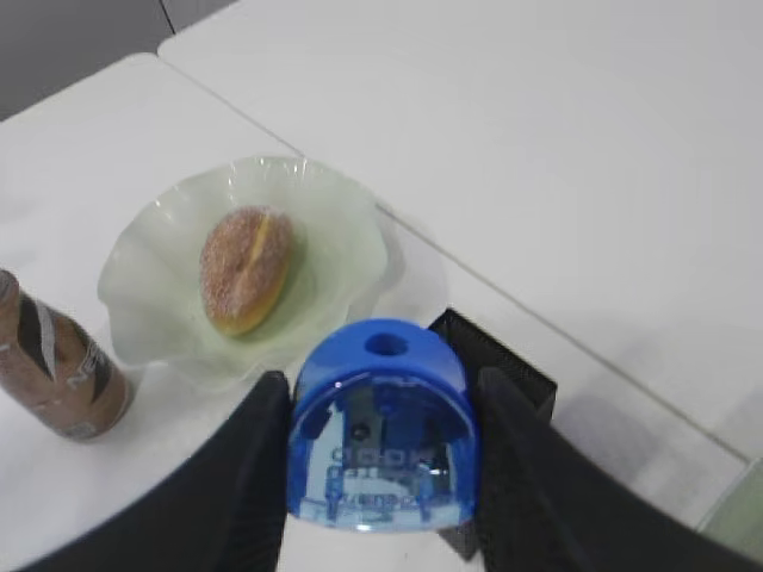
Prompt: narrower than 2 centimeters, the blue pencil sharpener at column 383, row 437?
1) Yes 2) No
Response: 2

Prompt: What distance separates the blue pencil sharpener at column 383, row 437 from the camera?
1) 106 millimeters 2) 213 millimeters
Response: 1

